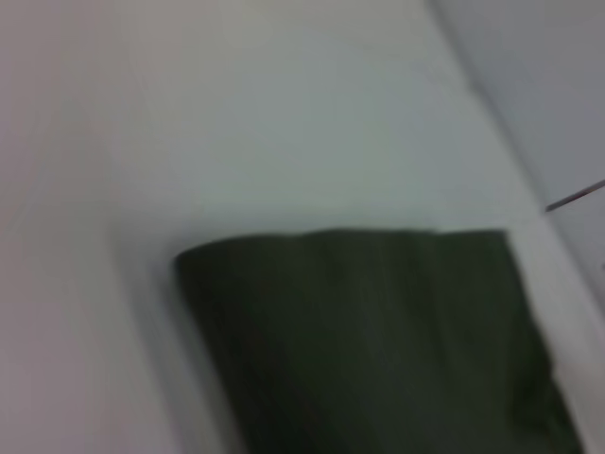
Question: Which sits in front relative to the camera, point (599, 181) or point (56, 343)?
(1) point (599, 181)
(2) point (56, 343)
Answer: 2

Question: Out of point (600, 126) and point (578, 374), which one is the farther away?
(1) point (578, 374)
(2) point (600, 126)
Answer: 2

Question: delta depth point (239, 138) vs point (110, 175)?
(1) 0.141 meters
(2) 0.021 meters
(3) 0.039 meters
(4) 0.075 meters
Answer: 4

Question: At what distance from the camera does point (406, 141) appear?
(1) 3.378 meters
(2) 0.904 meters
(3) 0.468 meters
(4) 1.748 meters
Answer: 3

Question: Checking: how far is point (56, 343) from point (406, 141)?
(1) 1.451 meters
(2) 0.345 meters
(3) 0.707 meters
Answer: 2

